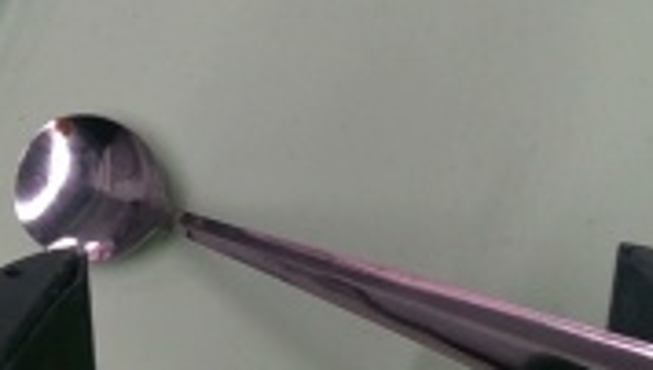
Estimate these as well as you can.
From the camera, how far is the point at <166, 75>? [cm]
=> Approximately 19.7 cm.
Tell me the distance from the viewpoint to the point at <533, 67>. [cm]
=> Approximately 15.2 cm.
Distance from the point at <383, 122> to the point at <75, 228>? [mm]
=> Approximately 78 mm.
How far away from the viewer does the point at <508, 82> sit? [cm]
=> Approximately 15.4 cm.
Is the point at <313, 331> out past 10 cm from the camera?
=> Yes.
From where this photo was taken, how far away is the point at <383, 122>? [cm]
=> Approximately 16.4 cm.
